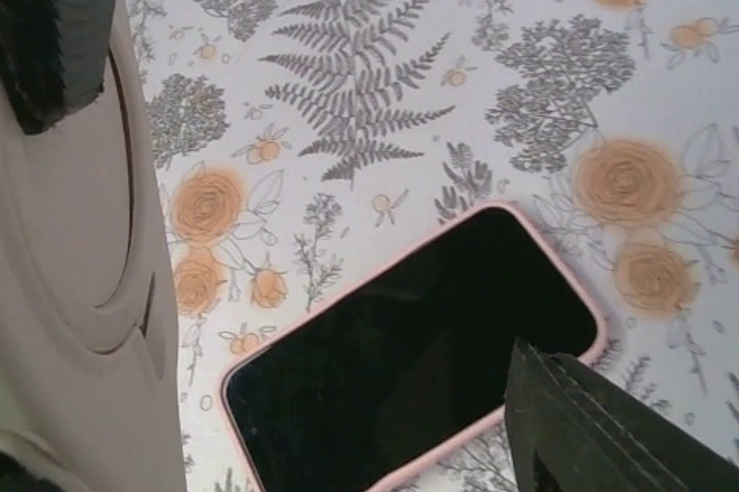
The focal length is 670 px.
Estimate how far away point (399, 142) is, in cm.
32.4
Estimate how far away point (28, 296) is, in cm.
7.3
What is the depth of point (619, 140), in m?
0.291
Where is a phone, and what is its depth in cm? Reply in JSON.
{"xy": [367, 393], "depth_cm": 27.0}
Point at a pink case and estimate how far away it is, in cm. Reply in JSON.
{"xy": [395, 478], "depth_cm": 25.8}
